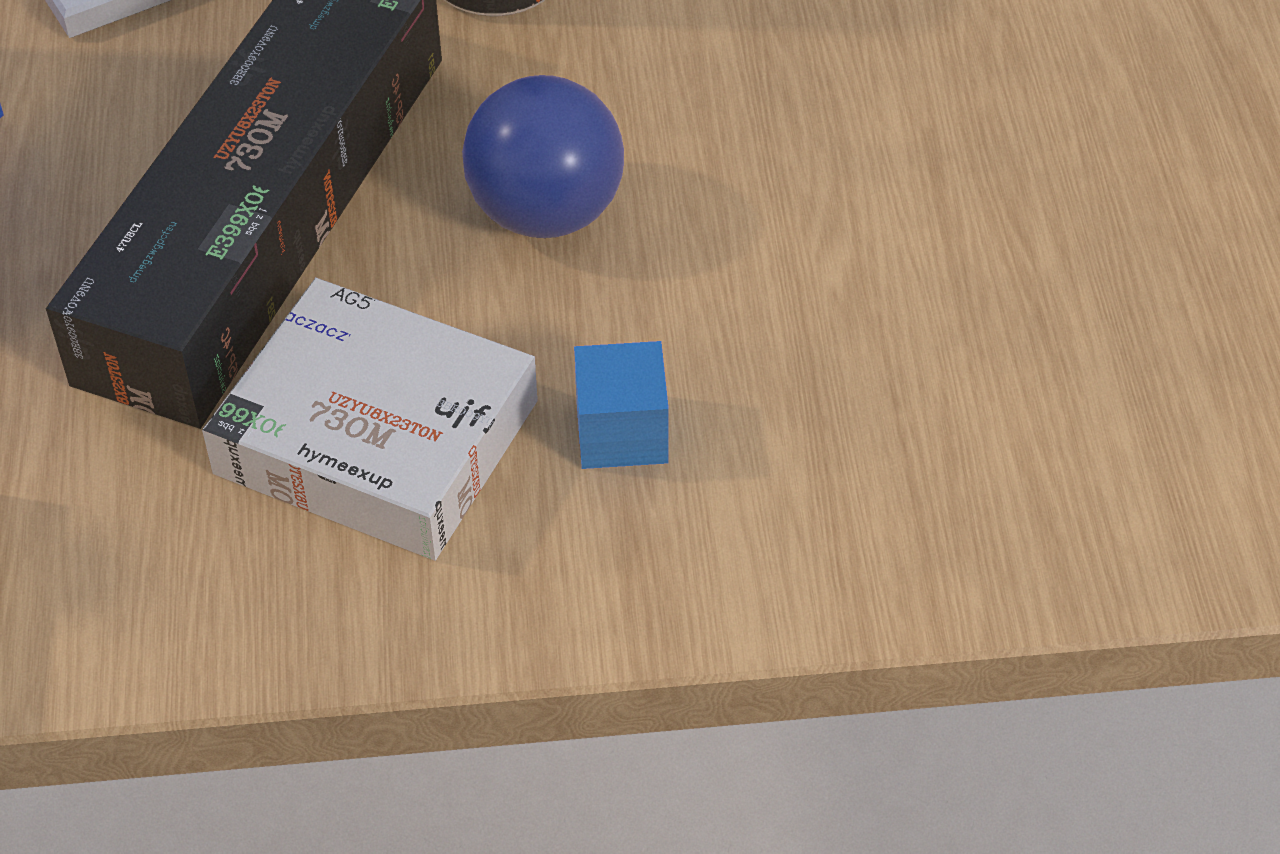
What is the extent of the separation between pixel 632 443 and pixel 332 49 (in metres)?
0.192

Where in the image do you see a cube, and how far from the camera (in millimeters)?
[622,404], 769 millimeters

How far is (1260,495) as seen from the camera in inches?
30.73

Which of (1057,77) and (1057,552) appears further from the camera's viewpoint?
(1057,77)

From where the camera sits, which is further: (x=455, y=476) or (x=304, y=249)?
(x=304, y=249)

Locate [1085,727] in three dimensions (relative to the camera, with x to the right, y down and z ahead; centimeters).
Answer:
(34.0, 23.0, 182.7)

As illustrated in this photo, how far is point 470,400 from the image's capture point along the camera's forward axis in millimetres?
776

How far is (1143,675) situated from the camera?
2.497ft

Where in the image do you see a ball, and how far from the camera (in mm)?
(543, 156), 811 mm

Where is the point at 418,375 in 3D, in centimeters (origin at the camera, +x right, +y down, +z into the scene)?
(-7.2, -1.7, 78.2)

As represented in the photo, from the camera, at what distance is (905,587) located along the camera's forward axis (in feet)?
2.490

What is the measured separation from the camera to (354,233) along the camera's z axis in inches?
33.70

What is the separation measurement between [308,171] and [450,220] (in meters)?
0.061

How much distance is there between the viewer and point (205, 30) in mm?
923

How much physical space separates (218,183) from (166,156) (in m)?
0.023

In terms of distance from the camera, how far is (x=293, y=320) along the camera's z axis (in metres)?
0.797

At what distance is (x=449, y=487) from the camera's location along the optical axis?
0.755 meters

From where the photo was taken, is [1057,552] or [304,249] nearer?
[1057,552]

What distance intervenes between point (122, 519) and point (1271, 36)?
469mm
